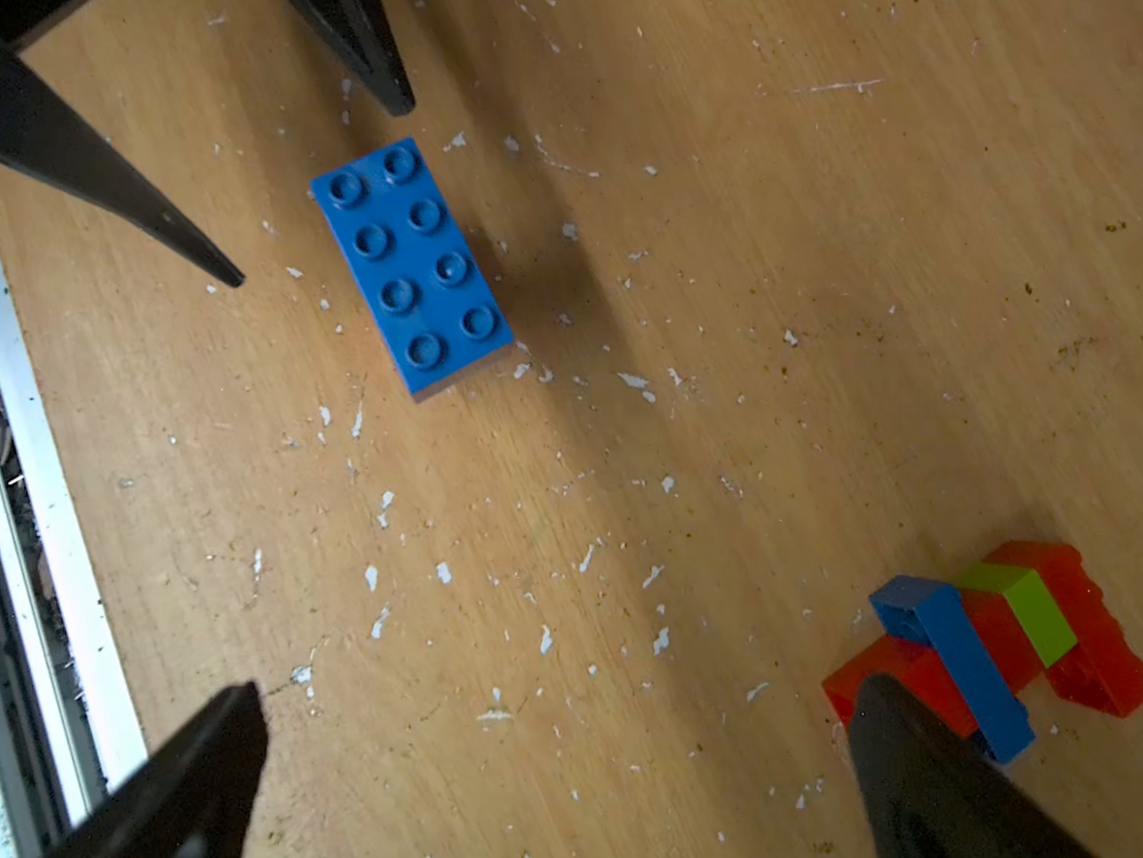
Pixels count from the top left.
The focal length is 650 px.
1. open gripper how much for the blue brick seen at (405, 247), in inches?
Approx. 1.2 inches.
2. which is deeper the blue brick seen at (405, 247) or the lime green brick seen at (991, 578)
The lime green brick.
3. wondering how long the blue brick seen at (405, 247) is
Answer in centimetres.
Approx. 6.2 centimetres.
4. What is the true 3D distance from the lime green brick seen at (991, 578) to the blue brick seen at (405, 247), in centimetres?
Approx. 28.1 centimetres.
